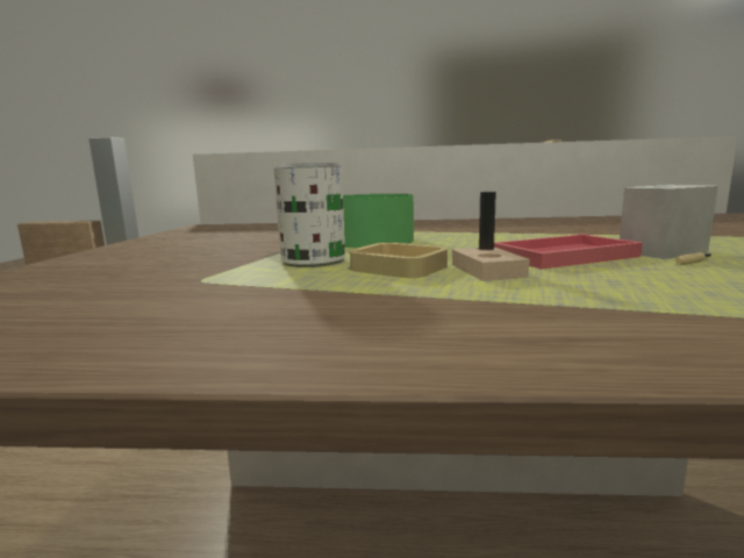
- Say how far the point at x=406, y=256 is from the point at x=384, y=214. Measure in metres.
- 0.115 metres
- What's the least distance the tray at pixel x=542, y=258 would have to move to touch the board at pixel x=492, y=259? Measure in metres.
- 0.022 metres
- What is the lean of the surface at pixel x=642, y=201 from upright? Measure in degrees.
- 0°
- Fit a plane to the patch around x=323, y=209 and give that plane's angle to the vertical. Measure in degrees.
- 0°
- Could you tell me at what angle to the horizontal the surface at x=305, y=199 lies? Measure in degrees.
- 90°
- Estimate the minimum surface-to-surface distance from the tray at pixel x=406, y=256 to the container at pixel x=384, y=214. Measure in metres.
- 0.085 metres
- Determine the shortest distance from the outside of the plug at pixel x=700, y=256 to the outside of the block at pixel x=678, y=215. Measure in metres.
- 0.019 metres
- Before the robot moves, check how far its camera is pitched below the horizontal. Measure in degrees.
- 13°
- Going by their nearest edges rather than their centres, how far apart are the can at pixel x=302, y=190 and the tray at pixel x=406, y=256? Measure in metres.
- 0.025 metres
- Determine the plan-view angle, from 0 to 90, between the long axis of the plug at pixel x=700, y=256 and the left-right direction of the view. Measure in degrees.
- 27°
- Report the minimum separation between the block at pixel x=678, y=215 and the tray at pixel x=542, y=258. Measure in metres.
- 0.006 metres
